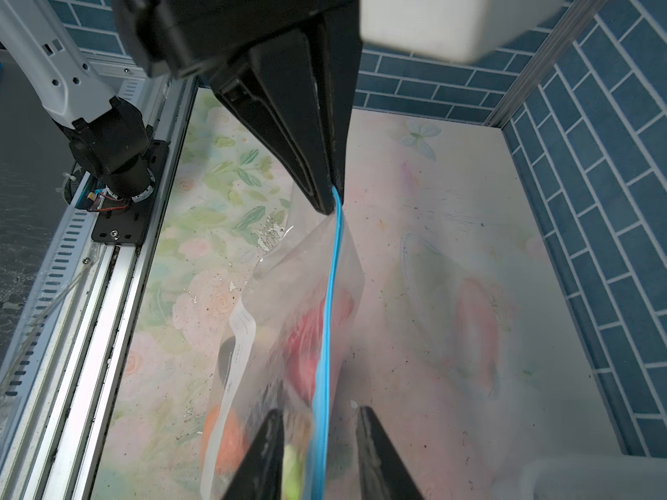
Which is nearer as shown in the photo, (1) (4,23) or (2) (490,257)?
(1) (4,23)

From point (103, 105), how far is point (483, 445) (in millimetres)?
633

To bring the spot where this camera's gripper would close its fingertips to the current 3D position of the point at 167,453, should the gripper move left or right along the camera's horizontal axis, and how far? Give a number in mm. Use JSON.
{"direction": "left", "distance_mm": 193}

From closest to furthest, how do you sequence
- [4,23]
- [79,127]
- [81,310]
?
[4,23]
[79,127]
[81,310]

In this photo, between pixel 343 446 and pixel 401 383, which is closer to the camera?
pixel 343 446

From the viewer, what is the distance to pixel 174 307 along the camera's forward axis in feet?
1.28

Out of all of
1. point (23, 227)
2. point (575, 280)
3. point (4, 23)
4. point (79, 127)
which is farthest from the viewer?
point (575, 280)

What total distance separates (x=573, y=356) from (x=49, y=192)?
35.04 inches

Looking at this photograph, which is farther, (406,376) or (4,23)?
(406,376)

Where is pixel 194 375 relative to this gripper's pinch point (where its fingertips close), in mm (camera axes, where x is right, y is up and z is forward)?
(-179, -103, 266)

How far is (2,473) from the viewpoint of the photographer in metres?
0.28

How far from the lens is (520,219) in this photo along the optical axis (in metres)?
0.60

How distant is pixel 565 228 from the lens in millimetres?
581

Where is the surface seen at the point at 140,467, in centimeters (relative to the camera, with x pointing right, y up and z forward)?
(-22.6, -23.8, 30.5)

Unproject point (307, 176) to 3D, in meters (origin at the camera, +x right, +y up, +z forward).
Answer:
(-0.012, 0.030, 0.125)

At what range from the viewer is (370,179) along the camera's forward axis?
572 millimetres

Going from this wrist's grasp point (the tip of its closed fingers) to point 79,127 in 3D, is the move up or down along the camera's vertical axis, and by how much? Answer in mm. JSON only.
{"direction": "up", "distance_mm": 183}

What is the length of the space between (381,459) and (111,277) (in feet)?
1.53

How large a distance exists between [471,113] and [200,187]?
0.67 meters

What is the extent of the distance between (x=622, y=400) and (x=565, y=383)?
0.10 m

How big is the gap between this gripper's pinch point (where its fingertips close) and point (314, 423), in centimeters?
1.9

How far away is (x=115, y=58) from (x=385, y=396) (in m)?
0.79

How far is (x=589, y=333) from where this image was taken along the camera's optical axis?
1.715 ft

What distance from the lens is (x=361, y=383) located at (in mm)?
398

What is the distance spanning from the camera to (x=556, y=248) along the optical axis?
597mm

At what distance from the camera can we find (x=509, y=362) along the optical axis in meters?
0.46

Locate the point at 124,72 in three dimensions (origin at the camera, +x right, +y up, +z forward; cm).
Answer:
(-42.7, 33.7, 56.2)
